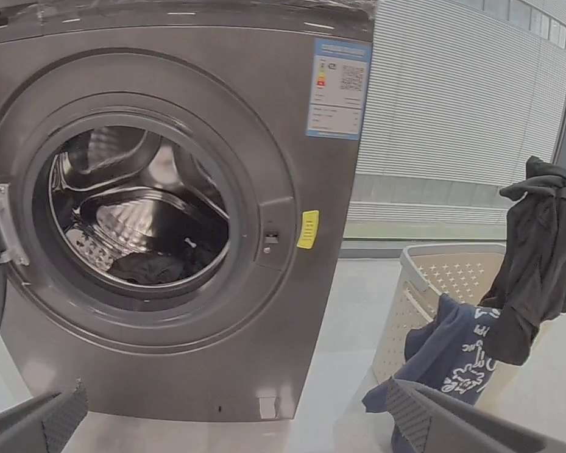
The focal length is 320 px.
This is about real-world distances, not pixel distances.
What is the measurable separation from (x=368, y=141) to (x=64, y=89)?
3.592ft

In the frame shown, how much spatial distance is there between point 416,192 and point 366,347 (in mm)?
778

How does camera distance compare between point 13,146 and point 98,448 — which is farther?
point 98,448

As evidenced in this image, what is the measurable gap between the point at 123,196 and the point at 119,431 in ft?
1.696

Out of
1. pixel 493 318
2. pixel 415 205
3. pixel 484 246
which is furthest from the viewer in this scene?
pixel 415 205

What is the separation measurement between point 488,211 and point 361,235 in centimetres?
73.6

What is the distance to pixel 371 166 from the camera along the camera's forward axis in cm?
125.4

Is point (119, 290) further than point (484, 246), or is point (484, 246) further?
point (484, 246)

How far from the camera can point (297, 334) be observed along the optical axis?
0.498 m

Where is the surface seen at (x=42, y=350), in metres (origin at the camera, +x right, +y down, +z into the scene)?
(-0.430, 0.230, 0.449)

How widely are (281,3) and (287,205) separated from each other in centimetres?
23.3

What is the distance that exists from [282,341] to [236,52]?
42.1cm

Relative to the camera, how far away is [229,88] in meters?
0.326

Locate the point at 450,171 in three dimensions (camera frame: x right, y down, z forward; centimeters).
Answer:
(75.0, -24.0, 134.2)

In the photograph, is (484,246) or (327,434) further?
(484,246)

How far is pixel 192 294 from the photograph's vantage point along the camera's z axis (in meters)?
0.471

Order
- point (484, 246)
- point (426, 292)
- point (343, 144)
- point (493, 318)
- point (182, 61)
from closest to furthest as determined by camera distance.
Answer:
point (182, 61), point (343, 144), point (493, 318), point (426, 292), point (484, 246)

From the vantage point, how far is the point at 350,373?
0.779 metres

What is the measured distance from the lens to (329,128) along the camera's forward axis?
0.361 metres

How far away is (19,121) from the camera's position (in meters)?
0.296

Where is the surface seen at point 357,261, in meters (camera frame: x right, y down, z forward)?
(0.311, 0.142, 1.307)

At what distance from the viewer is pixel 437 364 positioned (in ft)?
1.655

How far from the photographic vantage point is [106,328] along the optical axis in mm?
451
